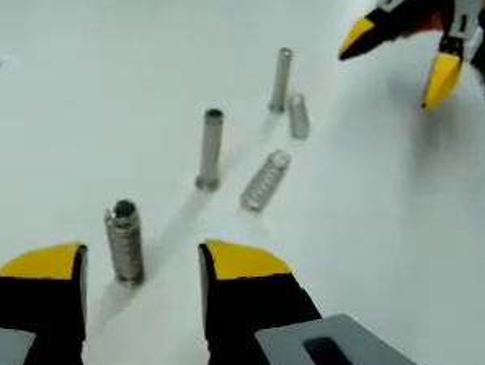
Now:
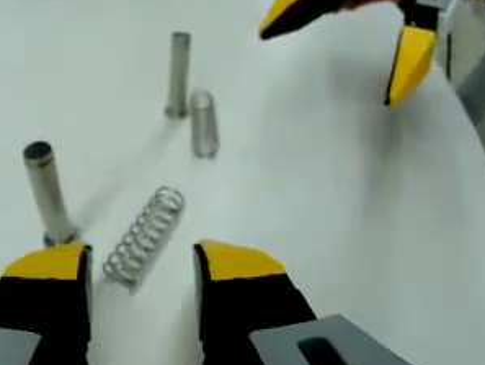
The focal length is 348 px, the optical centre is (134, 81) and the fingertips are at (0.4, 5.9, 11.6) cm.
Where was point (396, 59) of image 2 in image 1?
[430, 77]
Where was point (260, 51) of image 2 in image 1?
[336, 66]
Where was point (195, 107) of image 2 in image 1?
[291, 104]
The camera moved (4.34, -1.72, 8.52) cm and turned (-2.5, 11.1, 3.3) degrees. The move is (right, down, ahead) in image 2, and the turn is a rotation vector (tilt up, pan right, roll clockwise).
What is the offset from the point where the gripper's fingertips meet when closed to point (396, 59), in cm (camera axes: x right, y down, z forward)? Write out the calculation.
Match in image 1: (430, 77)
Lens distortion: too large to triangulate
Depth ~ 14.7 cm
Right of the camera ~ 13.9 cm
Down from the camera ~ -1.1 cm
From the fingertips = (right, down, depth) - fingertips = (13.9, -1.1, 14.7) - (0.4, 5.9, 11.6) = (13.5, -7.0, 3.1) cm
Between the fingers? no
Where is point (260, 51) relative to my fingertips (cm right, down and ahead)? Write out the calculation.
Match in image 1: (336, 66)
Lens distortion: too large to triangulate
Depth ~ 32.8 cm
Right of the camera ~ 12.5 cm
Down from the camera ~ -2.9 cm
From the fingertips = (right, down, depth) - fingertips = (12.5, -2.9, 32.8) - (0.4, 5.9, 11.6) = (12.1, -8.8, 21.2) cm
Between the fingers? no
